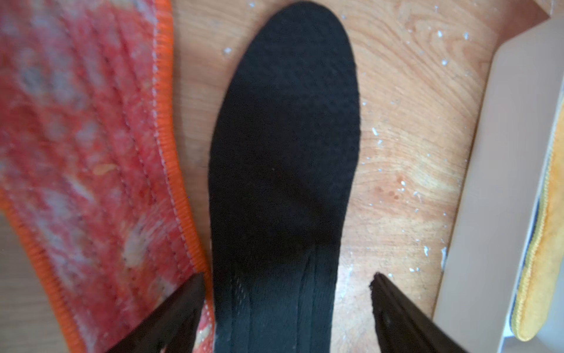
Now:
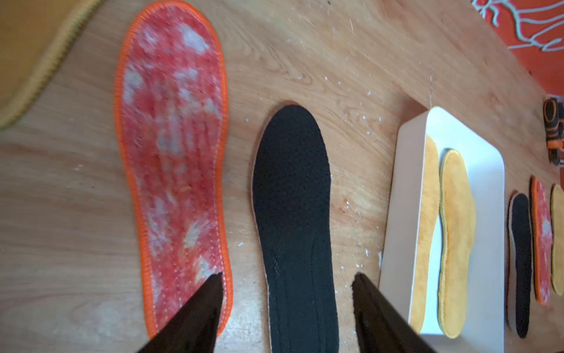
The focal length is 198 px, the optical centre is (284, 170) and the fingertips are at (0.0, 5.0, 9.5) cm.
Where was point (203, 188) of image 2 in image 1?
[142, 165]
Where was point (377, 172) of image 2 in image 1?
[451, 131]
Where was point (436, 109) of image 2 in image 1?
out of view
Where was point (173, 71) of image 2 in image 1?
out of view
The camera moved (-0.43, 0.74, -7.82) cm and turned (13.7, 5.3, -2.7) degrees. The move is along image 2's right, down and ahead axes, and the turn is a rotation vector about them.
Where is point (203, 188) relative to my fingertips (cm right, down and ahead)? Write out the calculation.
In image 1: (142, 165)
Lens distortion: small
Corrected for the turn = (142, 165) rotated by (-13.7, -5.3, 2.7) degrees = (108, 207)
Shift in x = 108 - 203 = -95 px
Pixels from centre = 108 - 284 = -176 px
Depth = (focal length * move right - pixels from centre * move ahead) / shift = (198 * (-0.43) - (-176) * (-7.82)) / (-95) = (-85.14 - 1376.32) / (-95) = -1461.46 / (-95) = 15.4 cm
Right of the camera = (x - centre x) * depth / focal length = (203 - 284) * 15.4 / 198 = -6.3 cm
Down from the camera = (y - centre y) * depth / focal length = (188 - 170) * 15.4 / 198 = 1.4 cm
From the fingertips = (right, down, depth) - fingertips = (-6.3, 1.4, 15.4) - (0.0, 5.0, 9.5) = (-6.3, -3.6, 5.9) cm
Is that point where the fingertips would close? no
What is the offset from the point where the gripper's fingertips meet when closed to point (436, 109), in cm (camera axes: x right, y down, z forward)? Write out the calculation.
In image 1: out of view, so can't triangulate
Estimated depth ≈ 23.2 cm
Right of the camera ≈ 17.8 cm
Down from the camera ≈ -6.8 cm
From the fingertips = (right, down, depth) - fingertips = (17.8, -6.8, 23.2) - (0.0, 5.0, 9.5) = (17.8, -11.8, 13.7) cm
Is that point where the fingertips would close? no
